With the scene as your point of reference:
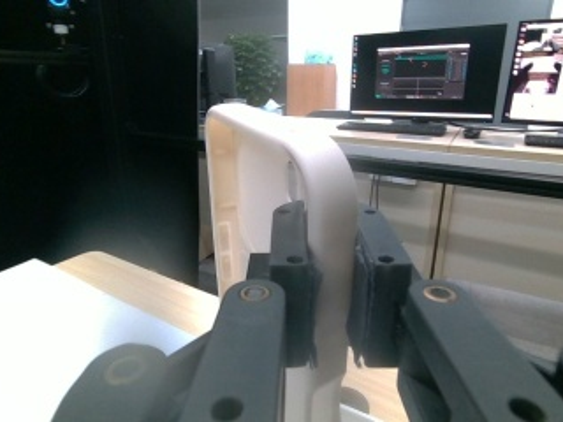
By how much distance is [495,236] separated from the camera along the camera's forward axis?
1.273m

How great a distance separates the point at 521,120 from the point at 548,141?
184mm

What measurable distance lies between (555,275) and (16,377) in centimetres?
142.6

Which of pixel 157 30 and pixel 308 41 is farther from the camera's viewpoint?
pixel 308 41

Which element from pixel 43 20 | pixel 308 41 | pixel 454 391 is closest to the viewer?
pixel 454 391

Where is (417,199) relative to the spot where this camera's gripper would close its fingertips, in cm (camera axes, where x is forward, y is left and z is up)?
(125.1, -47.9, 4.7)

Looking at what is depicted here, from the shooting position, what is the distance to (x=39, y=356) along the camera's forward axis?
1.380 feet

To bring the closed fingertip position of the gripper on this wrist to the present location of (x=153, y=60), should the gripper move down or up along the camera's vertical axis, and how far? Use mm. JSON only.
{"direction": "up", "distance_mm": 538}

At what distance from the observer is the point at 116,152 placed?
60.36 inches

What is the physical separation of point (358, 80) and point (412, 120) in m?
0.303

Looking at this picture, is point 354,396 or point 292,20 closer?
point 354,396

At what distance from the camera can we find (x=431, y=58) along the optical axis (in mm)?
1506

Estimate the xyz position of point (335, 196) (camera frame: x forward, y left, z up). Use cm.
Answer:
(8.6, -1.2, 0.3)

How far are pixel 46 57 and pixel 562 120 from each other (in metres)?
1.824

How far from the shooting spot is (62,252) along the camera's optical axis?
154.2cm

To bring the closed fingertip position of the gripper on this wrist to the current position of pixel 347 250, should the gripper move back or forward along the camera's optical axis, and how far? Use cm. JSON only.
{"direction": "back", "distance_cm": 2.4}

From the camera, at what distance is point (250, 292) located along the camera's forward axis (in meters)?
0.071

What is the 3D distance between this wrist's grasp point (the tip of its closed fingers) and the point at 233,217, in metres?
0.126

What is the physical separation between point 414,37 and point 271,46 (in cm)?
329.0

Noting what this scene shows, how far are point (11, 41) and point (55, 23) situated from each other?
171 mm

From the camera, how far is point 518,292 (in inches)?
50.95

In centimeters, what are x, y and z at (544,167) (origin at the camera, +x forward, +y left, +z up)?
(91.0, -64.1, 10.5)

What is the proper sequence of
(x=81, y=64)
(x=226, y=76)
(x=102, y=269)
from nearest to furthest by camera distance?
(x=102, y=269)
(x=81, y=64)
(x=226, y=76)

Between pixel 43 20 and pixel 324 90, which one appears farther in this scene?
pixel 324 90

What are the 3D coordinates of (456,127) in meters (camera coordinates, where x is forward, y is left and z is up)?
(1.575, -0.732, 0.349)

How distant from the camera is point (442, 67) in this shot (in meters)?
1.494

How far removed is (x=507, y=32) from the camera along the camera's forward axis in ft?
4.440
